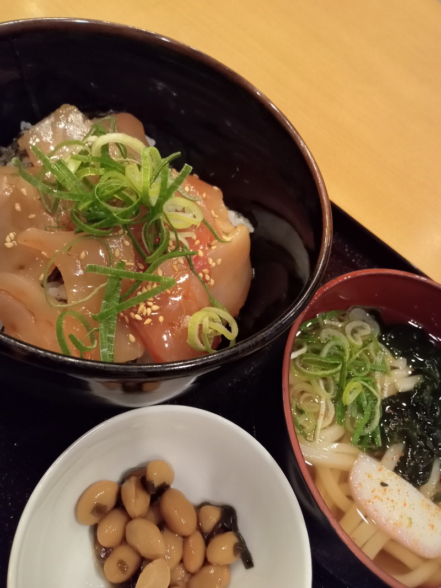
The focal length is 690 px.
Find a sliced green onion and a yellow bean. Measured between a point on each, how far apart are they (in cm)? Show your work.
Sliced green onion: pixel (210, 328), depth ≈ 23.5 cm
Yellow bean: pixel (178, 512), depth ≈ 22.9 cm
Offset in the image plane ≈ 6.2 cm
Depth offset = 23.5 − 22.9 = 0.6 cm
Straight-line distance = √(offset in the image plane² + depth offset²) = √(6.2² + 0.6²) = 6.2 cm
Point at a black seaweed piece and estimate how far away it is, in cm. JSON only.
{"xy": [229, 526], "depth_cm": 23.7}
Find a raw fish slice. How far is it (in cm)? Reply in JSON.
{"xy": [172, 314], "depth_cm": 23.6}
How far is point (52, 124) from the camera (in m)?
0.26
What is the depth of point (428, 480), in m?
0.28
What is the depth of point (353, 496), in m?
0.27
